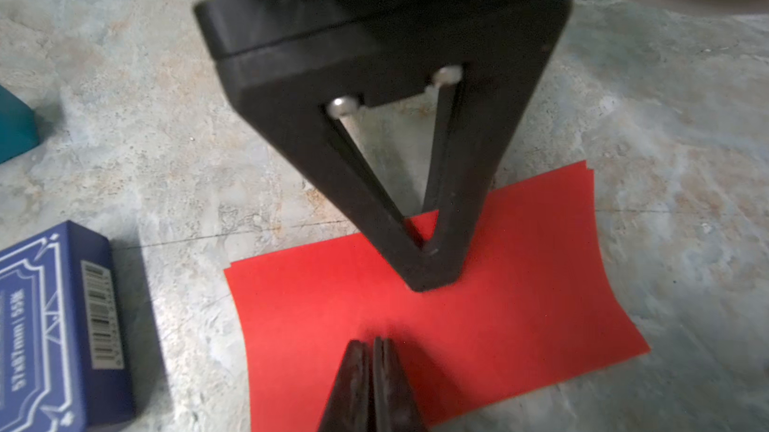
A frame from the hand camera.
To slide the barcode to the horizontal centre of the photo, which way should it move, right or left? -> right
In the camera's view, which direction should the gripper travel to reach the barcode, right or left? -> left
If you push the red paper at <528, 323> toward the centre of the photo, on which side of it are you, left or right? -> right
